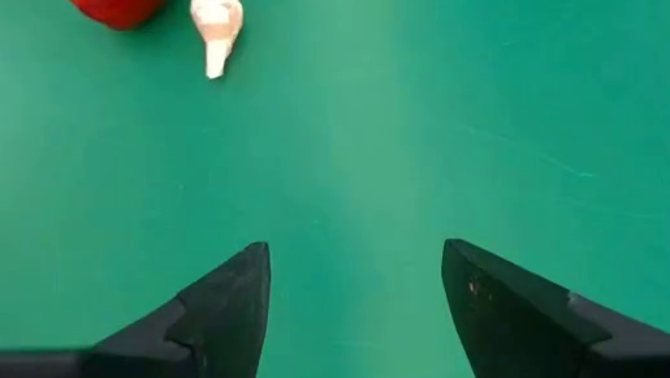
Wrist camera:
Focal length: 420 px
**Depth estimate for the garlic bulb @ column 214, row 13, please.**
31.1 cm.

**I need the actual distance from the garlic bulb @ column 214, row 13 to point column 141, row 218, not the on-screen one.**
17.0 cm.

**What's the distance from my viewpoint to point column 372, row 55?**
35.3 cm.

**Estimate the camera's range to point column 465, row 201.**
34.4 cm.

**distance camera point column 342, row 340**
32.6 cm.

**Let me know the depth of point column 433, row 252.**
33.8 cm.

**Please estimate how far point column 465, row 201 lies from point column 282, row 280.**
15.9 cm.

